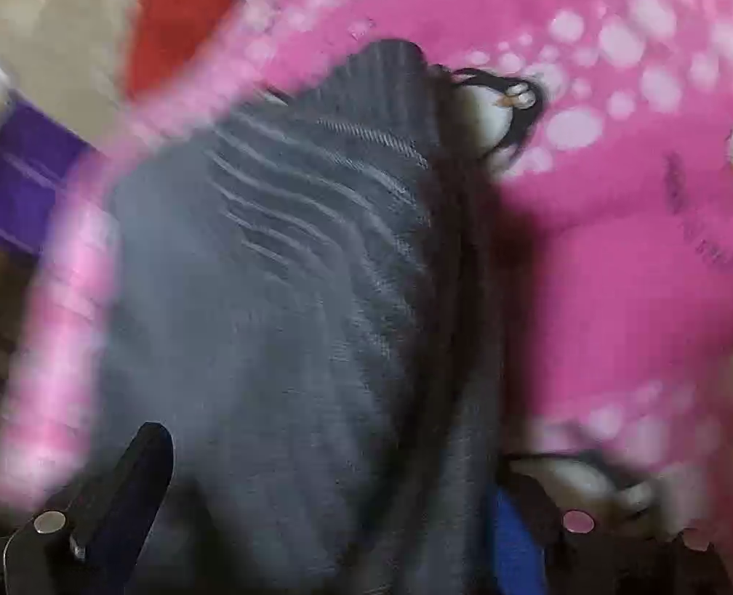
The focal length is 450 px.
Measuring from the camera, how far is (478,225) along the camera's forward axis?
0.393 feet

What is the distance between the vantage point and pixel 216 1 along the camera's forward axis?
67.9cm

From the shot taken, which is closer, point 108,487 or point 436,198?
point 108,487

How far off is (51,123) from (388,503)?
2.953 feet

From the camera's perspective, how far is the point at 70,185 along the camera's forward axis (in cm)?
69.4

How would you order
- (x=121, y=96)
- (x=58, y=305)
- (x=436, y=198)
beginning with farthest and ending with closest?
(x=121, y=96) → (x=58, y=305) → (x=436, y=198)

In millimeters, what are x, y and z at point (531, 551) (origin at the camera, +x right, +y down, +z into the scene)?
(33, 47, 72)

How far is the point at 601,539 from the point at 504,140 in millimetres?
122

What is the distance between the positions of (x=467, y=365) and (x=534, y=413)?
0.088 ft

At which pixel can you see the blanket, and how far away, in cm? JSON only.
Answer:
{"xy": [665, 235], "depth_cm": 10.1}

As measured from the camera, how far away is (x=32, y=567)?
0.169 feet

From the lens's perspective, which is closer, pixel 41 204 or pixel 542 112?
pixel 542 112

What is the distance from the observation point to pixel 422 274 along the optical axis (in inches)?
3.94

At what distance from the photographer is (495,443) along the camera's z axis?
10.1cm

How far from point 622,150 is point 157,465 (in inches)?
6.11

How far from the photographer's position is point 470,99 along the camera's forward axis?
0.153 meters

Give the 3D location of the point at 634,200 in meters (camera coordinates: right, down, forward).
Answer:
(0.077, -0.028, 0.109)

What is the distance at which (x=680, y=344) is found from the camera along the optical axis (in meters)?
0.092
